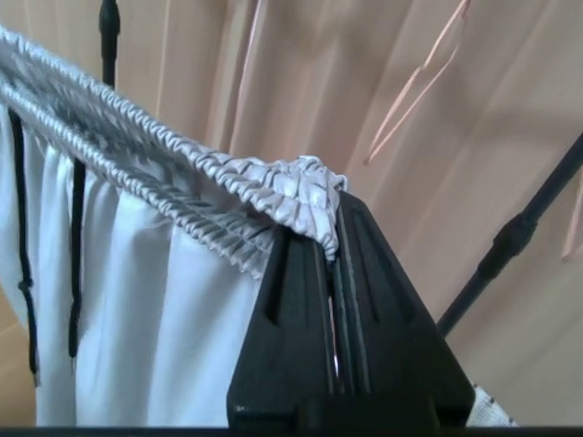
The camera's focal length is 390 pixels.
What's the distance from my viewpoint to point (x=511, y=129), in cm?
70
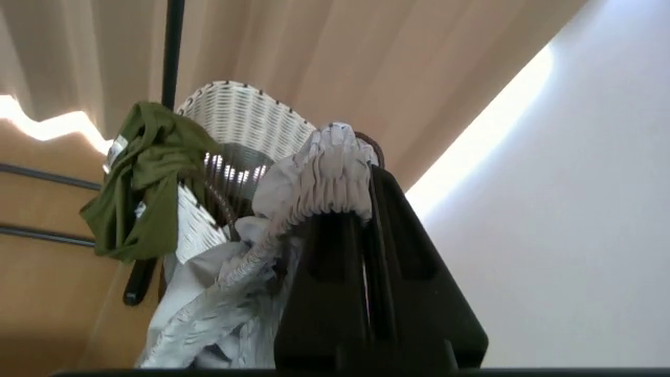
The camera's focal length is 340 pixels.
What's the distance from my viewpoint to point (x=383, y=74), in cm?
90
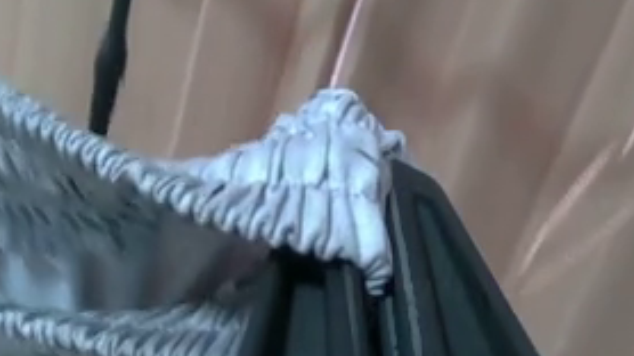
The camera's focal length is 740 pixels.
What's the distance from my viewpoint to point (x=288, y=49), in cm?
94
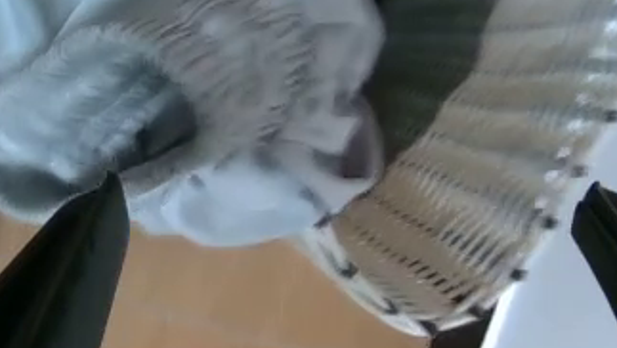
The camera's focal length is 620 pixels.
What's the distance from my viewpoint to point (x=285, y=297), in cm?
79
